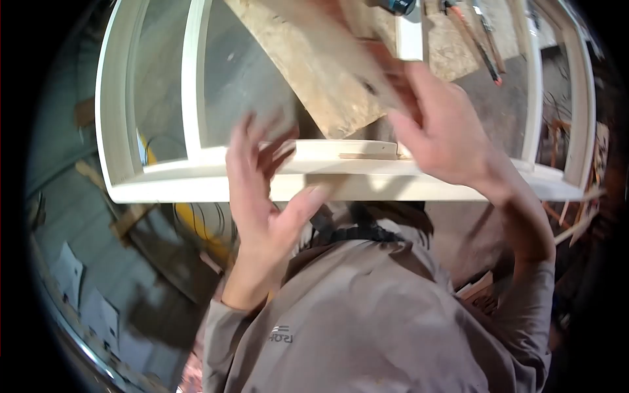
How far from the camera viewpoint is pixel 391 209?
0.464m

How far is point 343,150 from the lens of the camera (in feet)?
1.256

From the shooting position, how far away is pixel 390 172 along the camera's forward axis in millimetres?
308

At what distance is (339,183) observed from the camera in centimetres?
30.0

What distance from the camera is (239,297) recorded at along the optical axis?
0.249 metres

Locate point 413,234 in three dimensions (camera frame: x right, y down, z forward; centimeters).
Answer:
(17.0, 7.2, 41.4)

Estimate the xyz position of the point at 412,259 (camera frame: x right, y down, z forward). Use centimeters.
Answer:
(13.8, 10.3, 33.0)

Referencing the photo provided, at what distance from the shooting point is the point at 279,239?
0.568 feet

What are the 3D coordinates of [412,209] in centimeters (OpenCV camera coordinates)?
(20.7, 2.1, 51.5)

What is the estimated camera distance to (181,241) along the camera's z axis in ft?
4.507

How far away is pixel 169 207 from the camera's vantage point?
50.71 inches

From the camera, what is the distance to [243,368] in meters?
0.177
